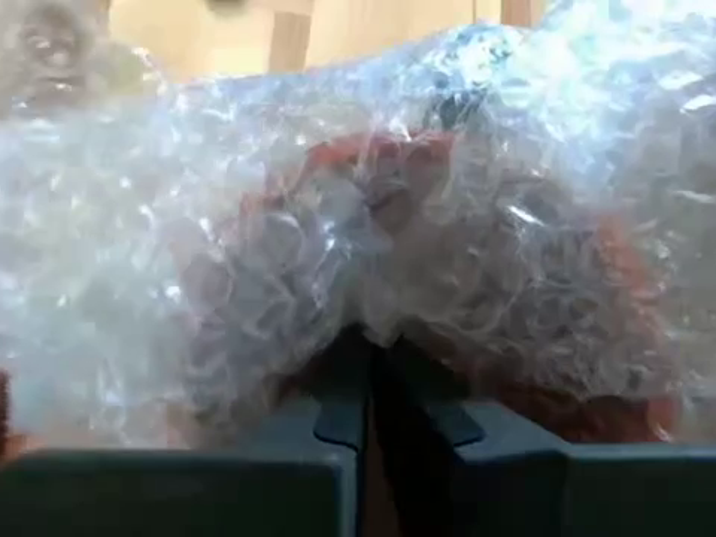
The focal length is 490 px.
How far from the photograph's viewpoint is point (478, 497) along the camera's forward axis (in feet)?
0.16

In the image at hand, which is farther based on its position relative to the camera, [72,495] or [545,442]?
[545,442]

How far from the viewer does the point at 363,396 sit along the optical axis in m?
0.07

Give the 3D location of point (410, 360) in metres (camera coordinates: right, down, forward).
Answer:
(0.009, 0.016, 0.085)

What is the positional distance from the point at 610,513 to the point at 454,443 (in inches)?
0.85

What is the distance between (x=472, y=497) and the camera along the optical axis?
51 mm

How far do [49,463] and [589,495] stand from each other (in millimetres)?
40

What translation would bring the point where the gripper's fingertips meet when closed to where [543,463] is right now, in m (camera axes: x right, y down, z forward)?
(0.009, -0.004, -0.072)

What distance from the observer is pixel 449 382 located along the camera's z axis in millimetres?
77

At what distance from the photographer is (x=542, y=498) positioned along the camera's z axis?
0.04 m

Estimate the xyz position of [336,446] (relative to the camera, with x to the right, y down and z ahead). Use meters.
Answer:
(-0.003, 0.021, 0.057)

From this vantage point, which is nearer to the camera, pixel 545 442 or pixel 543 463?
pixel 543 463

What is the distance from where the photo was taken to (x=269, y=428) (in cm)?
6.1

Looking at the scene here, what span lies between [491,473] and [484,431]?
0.01m

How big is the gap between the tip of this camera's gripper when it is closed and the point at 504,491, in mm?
66

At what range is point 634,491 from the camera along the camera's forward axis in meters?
0.04

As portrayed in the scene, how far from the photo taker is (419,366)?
3.28 inches

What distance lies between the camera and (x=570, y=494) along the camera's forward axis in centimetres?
3.7

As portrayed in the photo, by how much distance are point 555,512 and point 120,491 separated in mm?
33

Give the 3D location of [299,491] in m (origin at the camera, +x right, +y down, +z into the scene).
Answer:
(-0.004, 0.017, 0.035)
